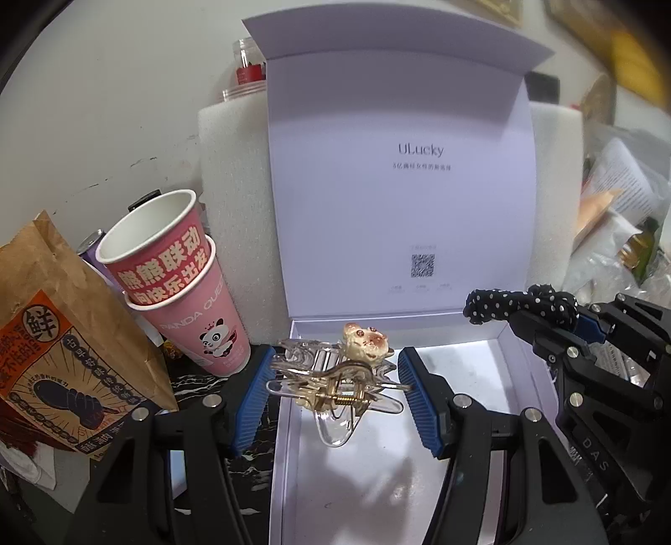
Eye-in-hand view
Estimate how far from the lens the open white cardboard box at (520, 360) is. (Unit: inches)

7.7 inches.

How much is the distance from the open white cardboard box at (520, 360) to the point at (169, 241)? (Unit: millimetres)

307 millimetres.

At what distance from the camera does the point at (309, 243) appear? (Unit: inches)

7.7 inches.

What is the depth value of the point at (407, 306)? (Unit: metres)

0.212 metres.

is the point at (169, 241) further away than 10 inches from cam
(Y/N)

N.

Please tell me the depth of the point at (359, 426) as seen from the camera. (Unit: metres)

0.201 metres.

